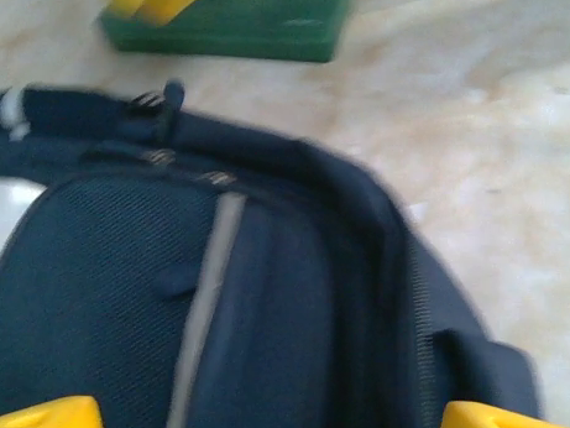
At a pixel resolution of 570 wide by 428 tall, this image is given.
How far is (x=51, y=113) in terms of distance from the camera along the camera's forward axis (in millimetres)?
301

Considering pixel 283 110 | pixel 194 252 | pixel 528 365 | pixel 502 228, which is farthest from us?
pixel 283 110

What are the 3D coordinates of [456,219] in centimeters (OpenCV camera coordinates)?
(9.4, 0.3, 27.0)

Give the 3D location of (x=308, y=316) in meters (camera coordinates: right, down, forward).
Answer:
(0.010, 0.042, 0.197)

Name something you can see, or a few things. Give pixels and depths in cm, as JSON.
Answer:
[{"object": "bag", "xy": [139, 281], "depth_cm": 20.9}, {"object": "navy fabric", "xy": [275, 318], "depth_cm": 20.2}]

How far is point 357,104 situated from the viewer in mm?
327

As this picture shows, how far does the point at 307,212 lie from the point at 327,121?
0.391 feet

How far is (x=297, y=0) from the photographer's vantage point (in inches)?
13.98

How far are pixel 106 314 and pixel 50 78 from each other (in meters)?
0.287

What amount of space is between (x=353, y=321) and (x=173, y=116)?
157 millimetres

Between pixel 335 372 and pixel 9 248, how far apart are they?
0.164m

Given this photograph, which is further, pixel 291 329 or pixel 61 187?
pixel 61 187

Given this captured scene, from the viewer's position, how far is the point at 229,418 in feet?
0.594

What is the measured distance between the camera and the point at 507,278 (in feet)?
0.811

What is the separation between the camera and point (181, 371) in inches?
7.40

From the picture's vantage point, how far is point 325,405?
178mm

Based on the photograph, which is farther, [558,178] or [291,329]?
[558,178]

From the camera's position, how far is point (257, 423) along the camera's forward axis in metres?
0.180
